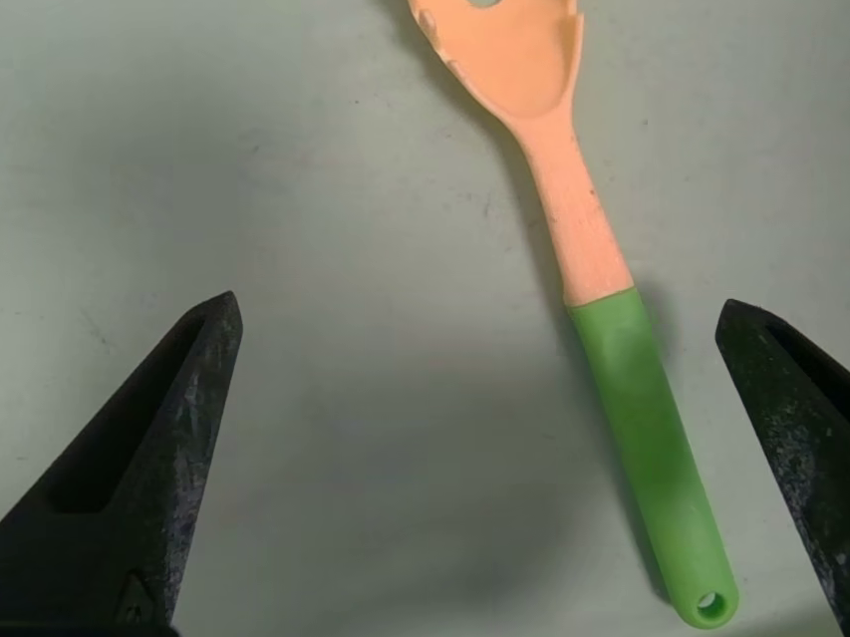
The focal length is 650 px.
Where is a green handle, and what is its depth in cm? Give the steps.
Pixel: (612, 323)
Opposite edges: (603, 298), (715, 627)
Apparent size = √((715 - 603)² + (627 - 298)²) = 348 px
True size ≈ 7.6 cm
Depth = focal length · true size / apparent size = 650 · 7.6 / 348 = 14.2 cm
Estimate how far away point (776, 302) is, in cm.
14.7
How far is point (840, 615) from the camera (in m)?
0.087
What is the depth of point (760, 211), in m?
0.147
